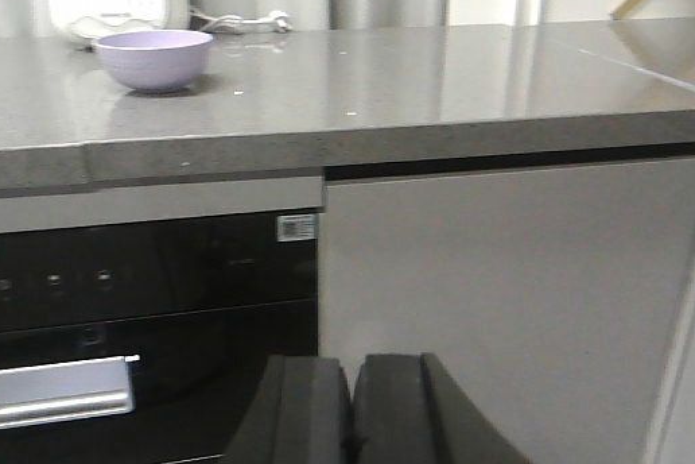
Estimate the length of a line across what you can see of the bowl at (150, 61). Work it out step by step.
Real size ≈ 11.7 cm
Endpoints: (100, 61), (206, 61)
Apparent size = 206 − 100 = 106 px
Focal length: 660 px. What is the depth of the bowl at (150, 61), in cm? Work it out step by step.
Distance = focal length × real size ÷ apparent size = 660 × 11.7 ÷ 106 = 72.8 cm
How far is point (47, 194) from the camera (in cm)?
63.7
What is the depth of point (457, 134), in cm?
68.9
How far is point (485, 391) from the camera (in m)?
0.847
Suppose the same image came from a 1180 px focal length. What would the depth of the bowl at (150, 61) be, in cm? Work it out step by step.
Distance = focal length × real size ÷ apparent size = 1180 × 11.7 ÷ 106 = 130.2 cm
